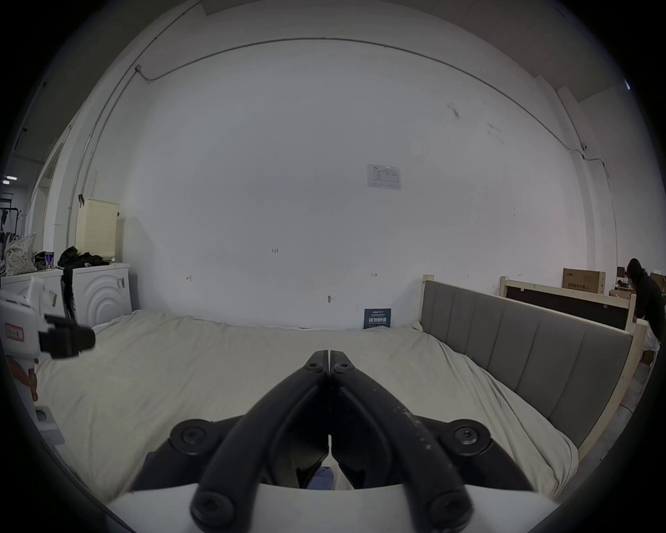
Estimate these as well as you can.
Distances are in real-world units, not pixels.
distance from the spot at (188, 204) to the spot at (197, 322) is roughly 81.4 cm
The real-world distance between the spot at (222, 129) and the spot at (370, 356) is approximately 174.2 cm.
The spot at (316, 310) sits 119.2 cm from the camera.
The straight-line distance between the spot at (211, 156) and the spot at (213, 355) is 129.1 cm.
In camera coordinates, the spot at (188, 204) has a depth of 110.7 cm.
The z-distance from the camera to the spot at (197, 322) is 99.9 cm.
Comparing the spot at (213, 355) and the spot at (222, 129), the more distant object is the spot at (222, 129).
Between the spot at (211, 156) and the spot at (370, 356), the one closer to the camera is the spot at (370, 356).
